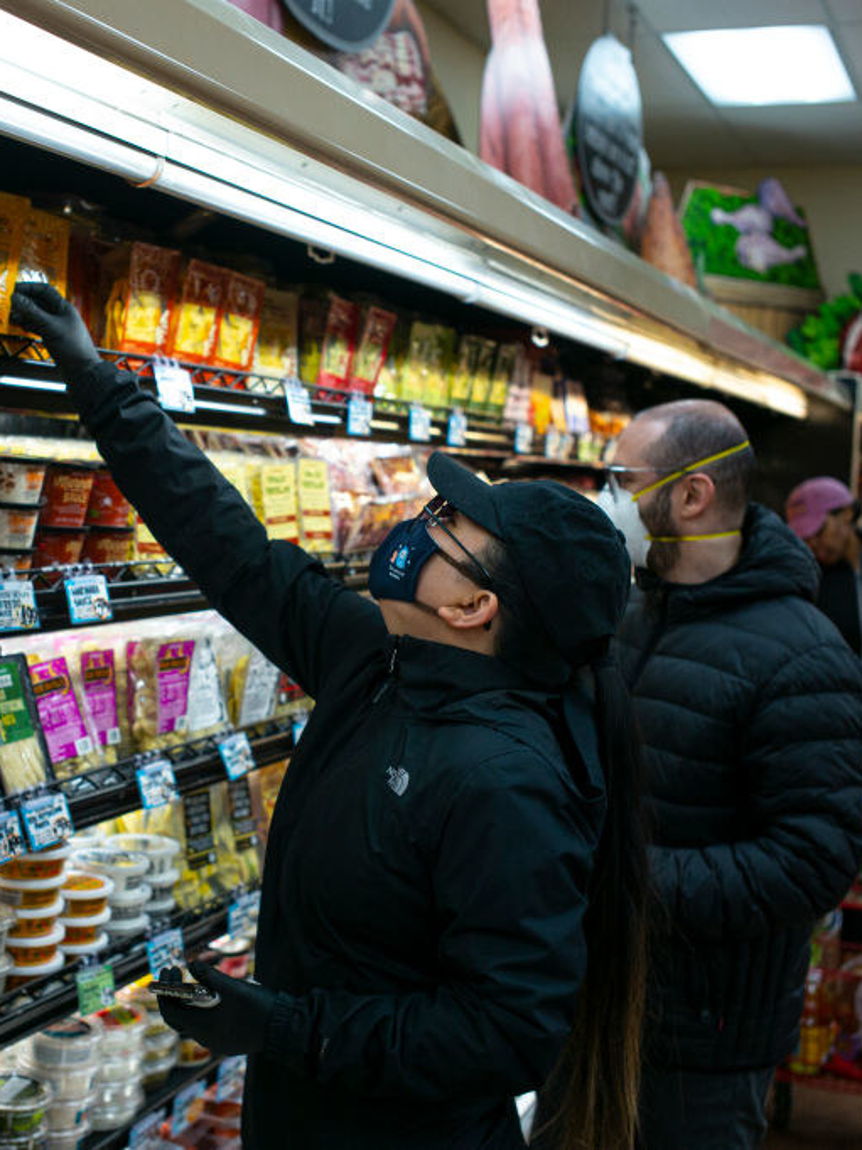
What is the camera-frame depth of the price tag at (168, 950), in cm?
260.5
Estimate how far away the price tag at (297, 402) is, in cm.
267.8
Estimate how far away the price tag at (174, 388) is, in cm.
230.3
